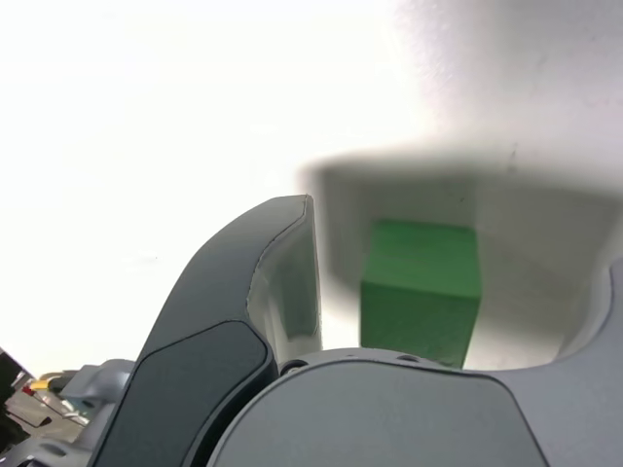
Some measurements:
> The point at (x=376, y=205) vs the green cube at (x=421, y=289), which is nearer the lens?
green cube at (x=421, y=289)
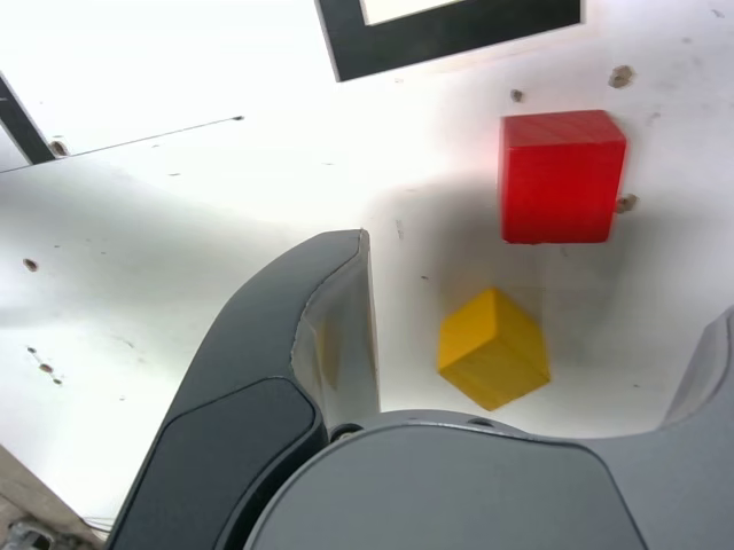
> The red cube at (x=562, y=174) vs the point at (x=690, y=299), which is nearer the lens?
red cube at (x=562, y=174)
